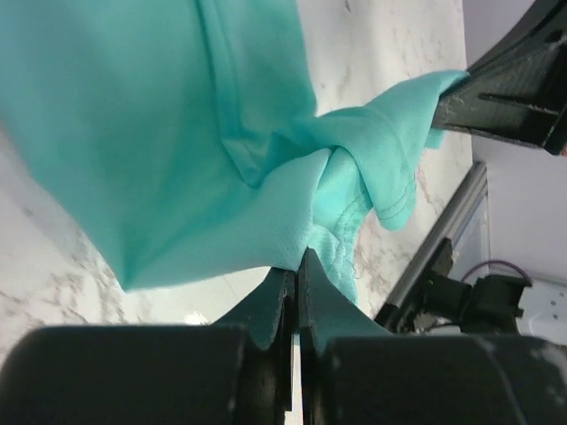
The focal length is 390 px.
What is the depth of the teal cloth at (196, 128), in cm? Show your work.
True span ≈ 23.5 cm
Opposite edges: (1, 118), (438, 141)
Span in pixels = sqrt((438 - 1)^2 + (141 - 118)^2) = 438 px
Distance = focal length * true span / span in pixels = 390 * 23.5 / 438 = 20.9 cm
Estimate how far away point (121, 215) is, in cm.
22.6
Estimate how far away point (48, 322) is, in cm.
21.1
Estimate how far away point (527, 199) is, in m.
0.76
